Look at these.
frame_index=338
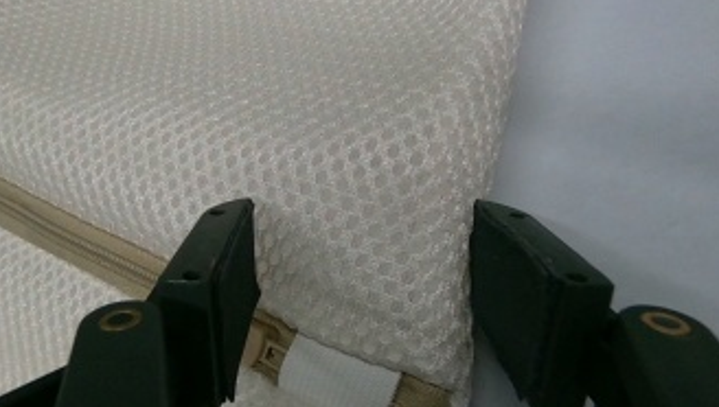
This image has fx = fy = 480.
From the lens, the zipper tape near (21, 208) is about 13.4 centimetres away.
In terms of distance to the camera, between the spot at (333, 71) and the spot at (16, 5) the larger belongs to the spot at (16, 5).
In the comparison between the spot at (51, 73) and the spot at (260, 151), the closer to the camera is the spot at (260, 151).
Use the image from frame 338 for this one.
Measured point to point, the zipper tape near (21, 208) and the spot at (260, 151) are 8.8 centimetres apart.
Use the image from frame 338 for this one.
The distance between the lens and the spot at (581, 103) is 12.3 centimetres.
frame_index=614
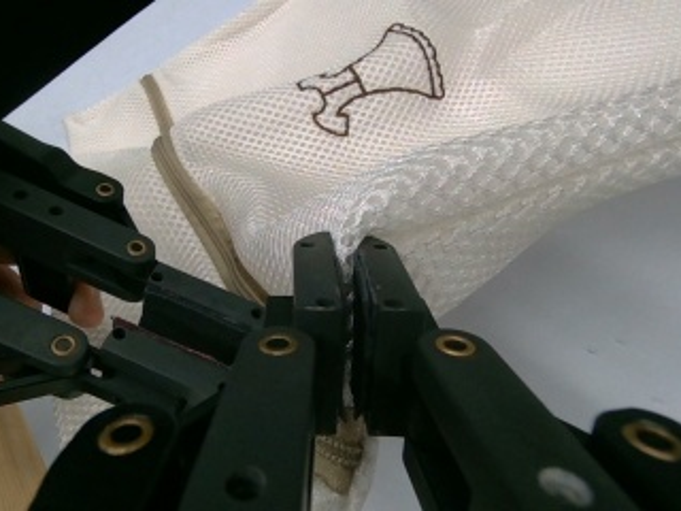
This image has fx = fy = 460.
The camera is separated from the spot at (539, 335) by 18.3 centimetres.
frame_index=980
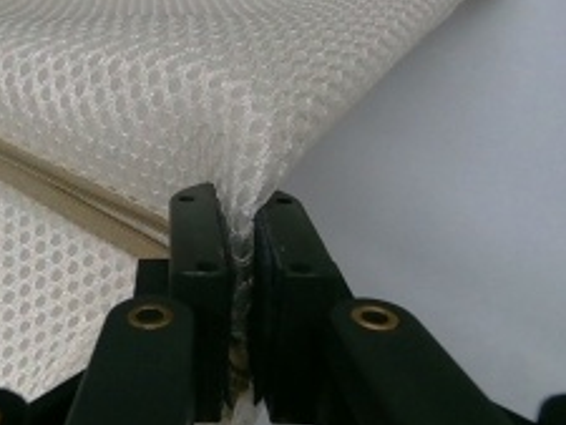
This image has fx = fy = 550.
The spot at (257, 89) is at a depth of 11.0 centimetres.
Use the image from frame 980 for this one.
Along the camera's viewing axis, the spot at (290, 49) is 12.8 centimetres out.
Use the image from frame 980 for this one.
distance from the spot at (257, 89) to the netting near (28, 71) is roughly 6.9 centimetres
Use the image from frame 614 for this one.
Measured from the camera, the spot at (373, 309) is 8.0 centimetres away.
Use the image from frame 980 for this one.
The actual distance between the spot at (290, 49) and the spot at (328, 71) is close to 1.1 centimetres.
